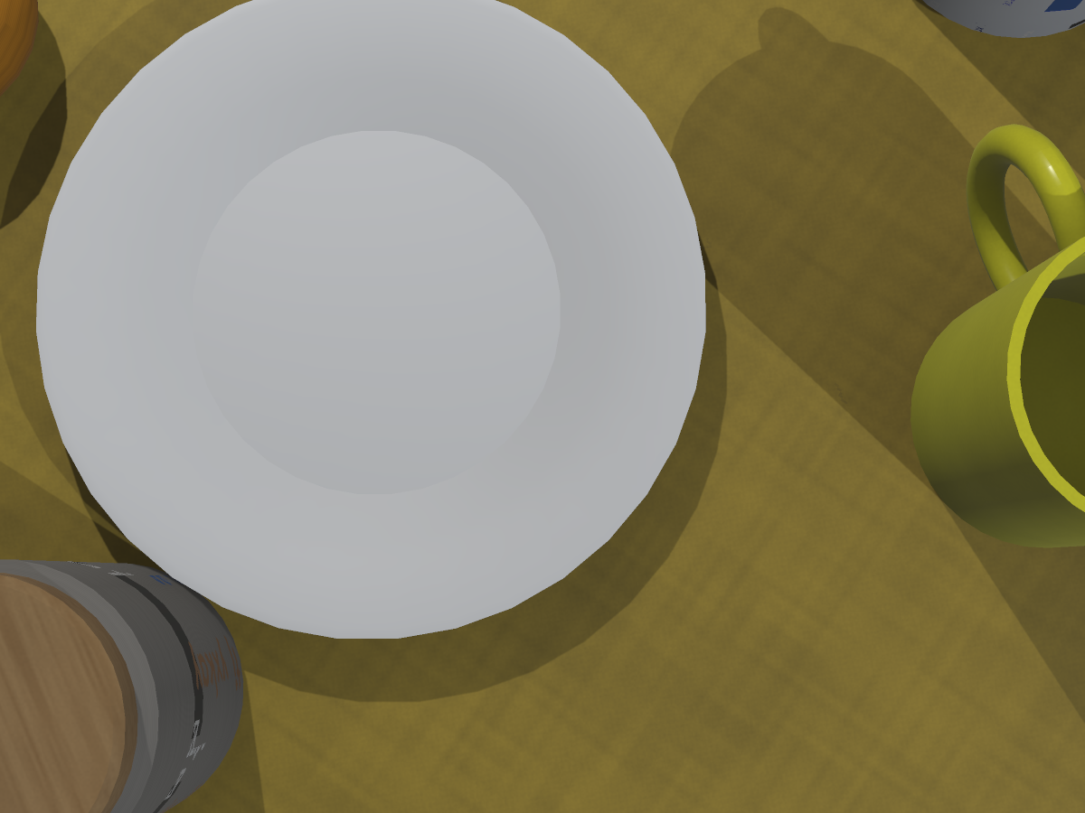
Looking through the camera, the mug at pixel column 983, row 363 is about 0.41 meters away.
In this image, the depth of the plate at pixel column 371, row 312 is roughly 0.49 meters.
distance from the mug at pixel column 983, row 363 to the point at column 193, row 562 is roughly 0.22 meters
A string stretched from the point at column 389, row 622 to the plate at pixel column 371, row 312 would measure 0.09 meters.
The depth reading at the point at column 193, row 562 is 0.47 meters.
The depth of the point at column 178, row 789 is 0.42 meters.
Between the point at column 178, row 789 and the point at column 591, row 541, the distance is 0.13 meters.
